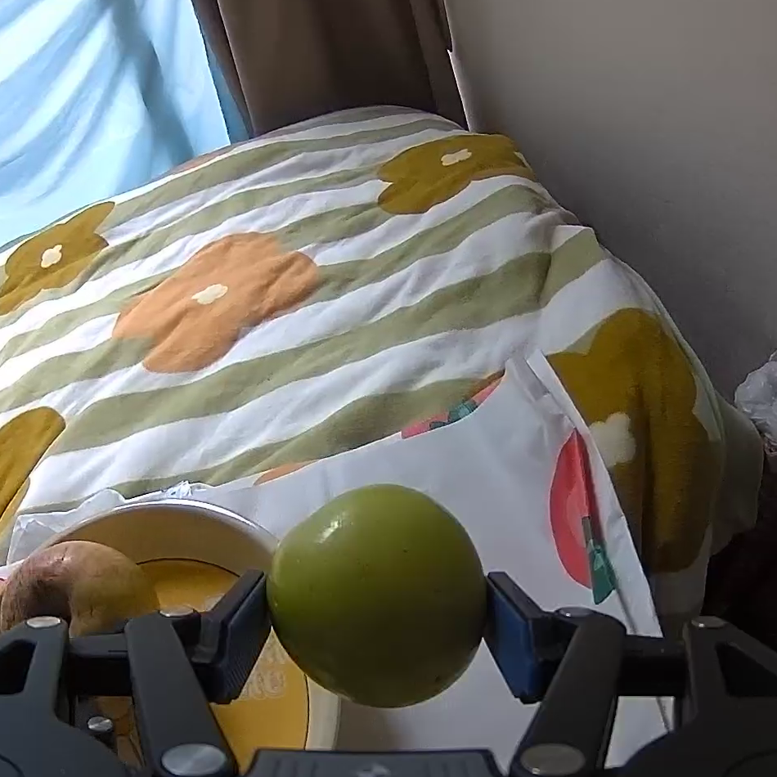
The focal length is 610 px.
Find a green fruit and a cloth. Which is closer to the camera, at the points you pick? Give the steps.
Green fruit: pixel (374, 587), depth ≈ 11.9 cm
Cloth: pixel (315, 26), depth ≈ 109.6 cm
Comparison: 11.9 < 109.6
Closer to the camera: green fruit
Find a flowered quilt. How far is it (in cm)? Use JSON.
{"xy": [311, 289], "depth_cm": 75.4}
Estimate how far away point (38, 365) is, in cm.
79.0
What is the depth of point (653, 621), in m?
0.187
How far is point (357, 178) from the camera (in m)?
0.918
